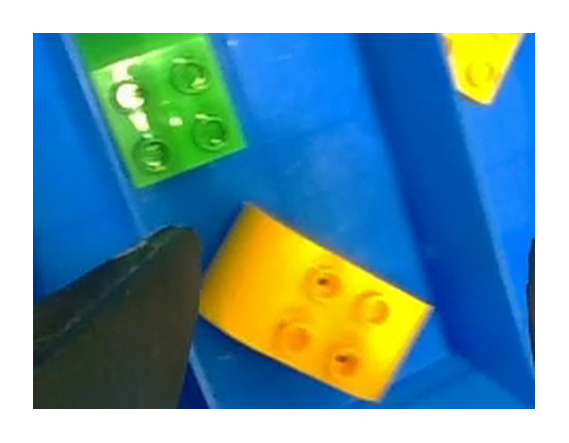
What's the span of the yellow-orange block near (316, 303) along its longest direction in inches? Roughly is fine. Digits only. 2
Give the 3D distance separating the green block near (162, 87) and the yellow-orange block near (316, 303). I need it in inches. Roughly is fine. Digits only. 3
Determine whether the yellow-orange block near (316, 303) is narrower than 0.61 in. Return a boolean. False
